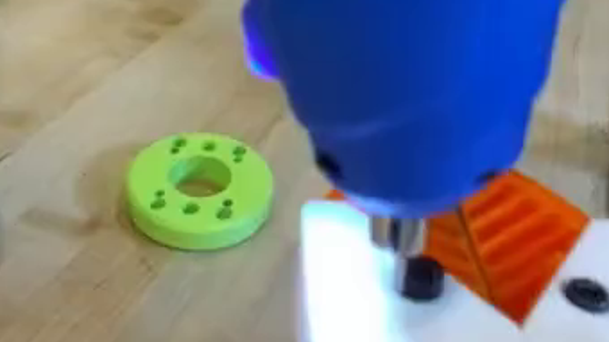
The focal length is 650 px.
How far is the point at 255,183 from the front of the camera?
0.392m

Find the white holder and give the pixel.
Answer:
(602, 308)

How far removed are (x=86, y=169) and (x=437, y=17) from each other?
347 mm

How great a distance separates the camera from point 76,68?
0.492 m

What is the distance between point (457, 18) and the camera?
0.101m

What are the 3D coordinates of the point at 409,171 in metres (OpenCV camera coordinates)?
(0.019, 0.000, 0.120)

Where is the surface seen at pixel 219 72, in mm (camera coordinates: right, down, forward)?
(-68, -79, 514)

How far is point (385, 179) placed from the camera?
0.123 m

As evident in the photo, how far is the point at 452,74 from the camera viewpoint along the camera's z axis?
0.107 m

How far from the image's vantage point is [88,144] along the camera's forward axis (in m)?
0.429

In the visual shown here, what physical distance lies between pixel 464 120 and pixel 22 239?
1.023 feet

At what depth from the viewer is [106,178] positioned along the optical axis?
15.96 inches

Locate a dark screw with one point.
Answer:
[418, 276]

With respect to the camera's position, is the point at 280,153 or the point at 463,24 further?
the point at 280,153

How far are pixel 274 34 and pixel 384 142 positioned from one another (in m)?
0.028

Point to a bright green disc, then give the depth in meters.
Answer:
(199,187), 0.405 meters

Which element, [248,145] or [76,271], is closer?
[76,271]

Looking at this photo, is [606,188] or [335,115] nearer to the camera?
[335,115]

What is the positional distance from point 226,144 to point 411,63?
31.6cm

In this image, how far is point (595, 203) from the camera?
0.451 metres
